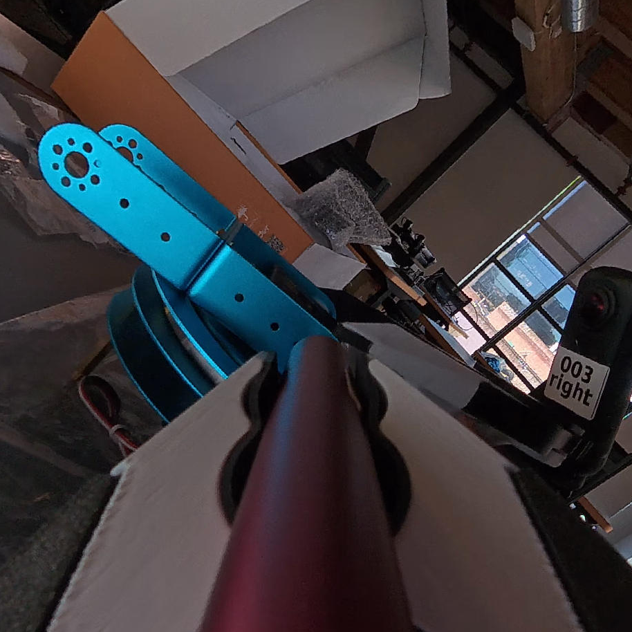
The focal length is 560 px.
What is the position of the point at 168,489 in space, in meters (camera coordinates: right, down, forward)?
(-0.024, 0.029, 0.087)

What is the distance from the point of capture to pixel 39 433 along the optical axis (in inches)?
8.28

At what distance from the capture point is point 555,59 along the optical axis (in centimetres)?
542.8

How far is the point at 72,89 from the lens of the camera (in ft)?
1.90

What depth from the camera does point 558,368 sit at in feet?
1.03

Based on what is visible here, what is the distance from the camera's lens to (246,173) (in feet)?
1.77

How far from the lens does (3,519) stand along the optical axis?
0.17 metres

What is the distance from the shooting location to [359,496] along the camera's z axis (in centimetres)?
7.5

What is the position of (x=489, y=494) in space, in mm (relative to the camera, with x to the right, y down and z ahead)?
(28, 30, 85)

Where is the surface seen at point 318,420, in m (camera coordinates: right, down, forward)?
(0.001, 0.019, 0.095)

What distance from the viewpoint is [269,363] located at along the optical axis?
0.419 ft

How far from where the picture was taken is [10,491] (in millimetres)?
180
